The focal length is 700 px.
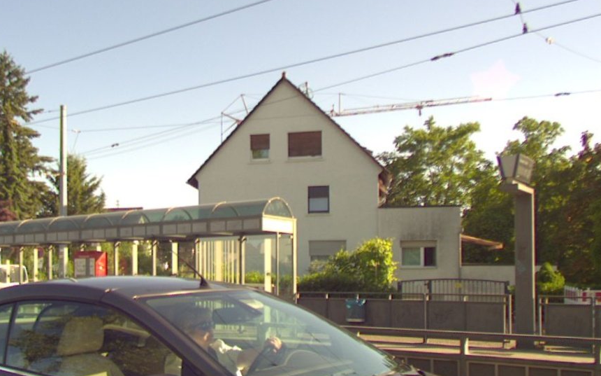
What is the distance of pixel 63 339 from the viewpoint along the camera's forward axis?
3.61m

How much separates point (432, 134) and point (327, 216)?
24016mm

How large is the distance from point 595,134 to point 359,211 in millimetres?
11855

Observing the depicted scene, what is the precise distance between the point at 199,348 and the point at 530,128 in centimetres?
4538

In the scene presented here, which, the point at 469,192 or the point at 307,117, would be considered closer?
the point at 307,117

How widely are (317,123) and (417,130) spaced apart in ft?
86.4

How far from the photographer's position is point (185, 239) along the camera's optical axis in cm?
1729

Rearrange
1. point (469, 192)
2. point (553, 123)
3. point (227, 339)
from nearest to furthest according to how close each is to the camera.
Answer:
1. point (227, 339)
2. point (553, 123)
3. point (469, 192)

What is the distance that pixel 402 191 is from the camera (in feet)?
188

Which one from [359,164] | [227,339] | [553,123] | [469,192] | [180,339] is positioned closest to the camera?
[227,339]

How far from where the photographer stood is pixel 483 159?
58.4 m

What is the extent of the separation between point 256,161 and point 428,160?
2830cm

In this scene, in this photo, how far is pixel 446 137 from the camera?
57700 millimetres

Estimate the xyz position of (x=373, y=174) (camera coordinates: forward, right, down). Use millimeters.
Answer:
(36873, 3503, -590)

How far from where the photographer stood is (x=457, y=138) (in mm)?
57619

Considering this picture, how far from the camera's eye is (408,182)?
2345 inches

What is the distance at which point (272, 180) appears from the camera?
37.2m

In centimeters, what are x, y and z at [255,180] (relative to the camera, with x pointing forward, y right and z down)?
(3726, -239, -37)

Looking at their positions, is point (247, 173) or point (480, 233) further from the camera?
point (480, 233)

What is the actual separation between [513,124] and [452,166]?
425 inches

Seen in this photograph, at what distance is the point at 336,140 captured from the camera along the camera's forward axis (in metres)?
37.2

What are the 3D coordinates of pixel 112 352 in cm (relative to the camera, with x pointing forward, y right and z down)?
(454, -126, 108)

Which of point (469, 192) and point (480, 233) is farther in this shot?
point (469, 192)
